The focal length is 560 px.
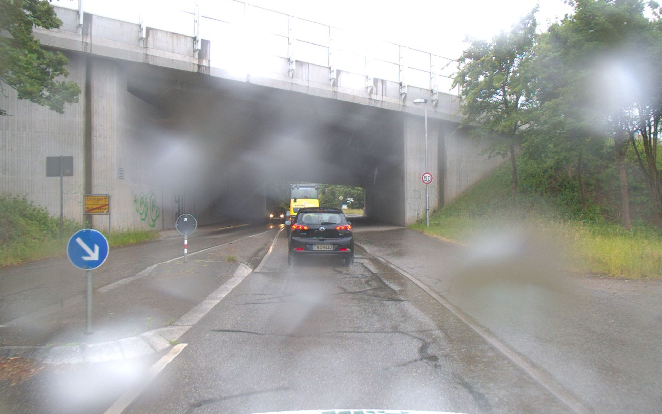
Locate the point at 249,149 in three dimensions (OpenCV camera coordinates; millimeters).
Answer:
(-8457, -4991, 54196)

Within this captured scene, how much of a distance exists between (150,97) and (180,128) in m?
5.47

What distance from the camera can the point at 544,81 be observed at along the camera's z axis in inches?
1073

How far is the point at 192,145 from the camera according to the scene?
124 feet

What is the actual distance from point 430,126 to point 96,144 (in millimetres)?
19990

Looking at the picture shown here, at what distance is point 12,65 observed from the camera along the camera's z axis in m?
12.5

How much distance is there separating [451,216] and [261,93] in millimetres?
11803

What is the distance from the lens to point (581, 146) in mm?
22822

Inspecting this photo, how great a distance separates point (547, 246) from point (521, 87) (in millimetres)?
13538

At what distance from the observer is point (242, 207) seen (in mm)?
56912

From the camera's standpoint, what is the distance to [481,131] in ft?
101

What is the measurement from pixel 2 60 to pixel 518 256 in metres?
13.4

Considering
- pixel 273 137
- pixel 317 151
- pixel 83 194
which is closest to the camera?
pixel 83 194

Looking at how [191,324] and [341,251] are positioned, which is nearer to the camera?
[191,324]

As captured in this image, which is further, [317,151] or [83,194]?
[317,151]

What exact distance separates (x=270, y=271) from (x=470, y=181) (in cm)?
2645

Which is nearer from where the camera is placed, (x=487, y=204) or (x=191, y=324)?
(x=191, y=324)

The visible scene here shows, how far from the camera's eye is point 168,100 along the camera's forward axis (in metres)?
30.3

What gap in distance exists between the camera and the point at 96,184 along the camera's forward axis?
79.8ft

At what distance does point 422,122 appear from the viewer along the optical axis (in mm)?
34983

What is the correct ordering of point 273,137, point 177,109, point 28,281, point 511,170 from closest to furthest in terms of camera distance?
1. point 28,281
2. point 177,109
3. point 511,170
4. point 273,137

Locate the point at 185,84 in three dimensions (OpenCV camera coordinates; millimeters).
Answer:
(-7553, -5687, 27816)

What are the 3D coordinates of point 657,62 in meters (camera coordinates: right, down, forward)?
(9.71, -4.07, 16.82)
